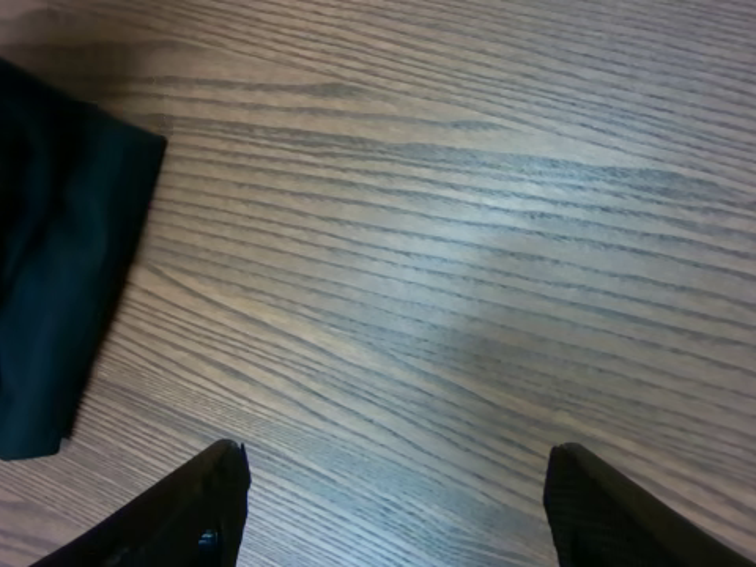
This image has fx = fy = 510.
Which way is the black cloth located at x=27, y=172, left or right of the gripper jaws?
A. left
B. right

A

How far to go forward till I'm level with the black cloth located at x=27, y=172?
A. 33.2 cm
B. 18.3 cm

B

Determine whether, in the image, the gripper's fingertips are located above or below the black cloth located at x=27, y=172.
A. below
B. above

A

